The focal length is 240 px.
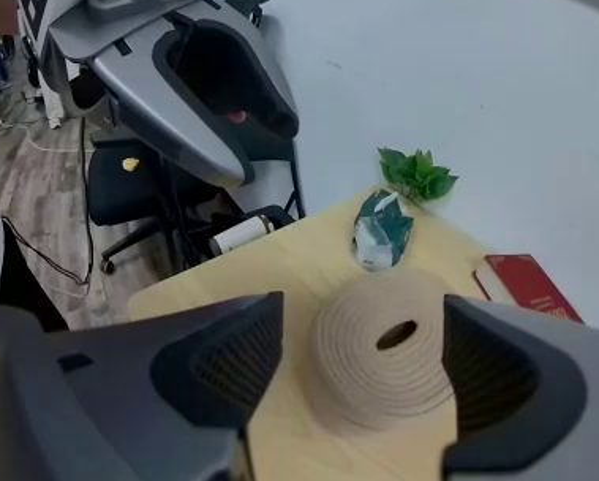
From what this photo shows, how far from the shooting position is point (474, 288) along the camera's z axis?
15.30 inches

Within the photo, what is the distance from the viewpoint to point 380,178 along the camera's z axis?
0.65 meters

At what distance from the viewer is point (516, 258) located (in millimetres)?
382

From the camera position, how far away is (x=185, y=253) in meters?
0.76

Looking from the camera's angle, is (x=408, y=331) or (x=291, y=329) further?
(x=291, y=329)

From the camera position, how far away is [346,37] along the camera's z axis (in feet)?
1.75

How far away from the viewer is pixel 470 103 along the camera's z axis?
1.235 ft

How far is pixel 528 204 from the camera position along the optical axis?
1.207 feet

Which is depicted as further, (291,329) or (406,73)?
(406,73)

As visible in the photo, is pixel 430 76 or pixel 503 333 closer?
pixel 503 333

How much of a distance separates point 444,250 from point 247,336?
0.50 metres

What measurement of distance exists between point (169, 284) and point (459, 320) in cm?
36.2

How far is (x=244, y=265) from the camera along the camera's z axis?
386 millimetres

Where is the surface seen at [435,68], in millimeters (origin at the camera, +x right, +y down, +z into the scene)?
(305, -393, 398)

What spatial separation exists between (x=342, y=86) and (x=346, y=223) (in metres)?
0.45

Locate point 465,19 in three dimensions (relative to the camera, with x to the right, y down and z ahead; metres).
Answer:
(0.343, -0.471, 0.290)

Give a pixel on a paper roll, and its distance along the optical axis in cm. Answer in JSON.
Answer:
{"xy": [389, 353], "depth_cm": 23.5}

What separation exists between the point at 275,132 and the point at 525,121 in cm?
51.7
